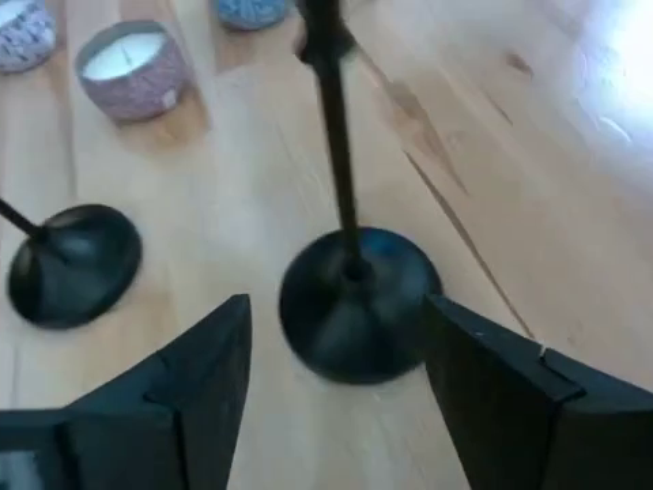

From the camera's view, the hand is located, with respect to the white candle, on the right.
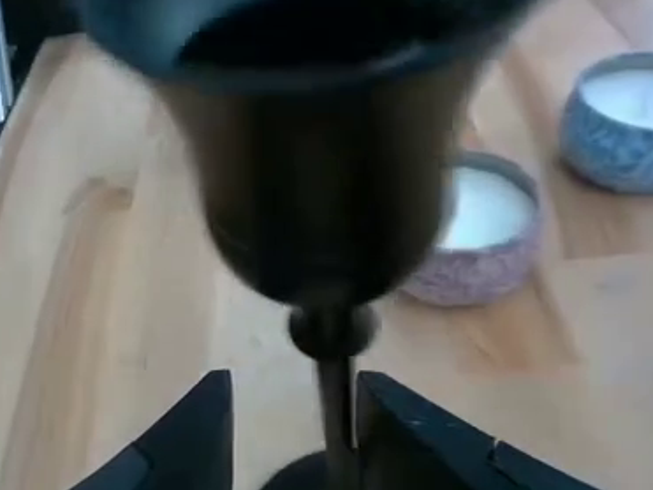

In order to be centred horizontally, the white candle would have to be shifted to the left.
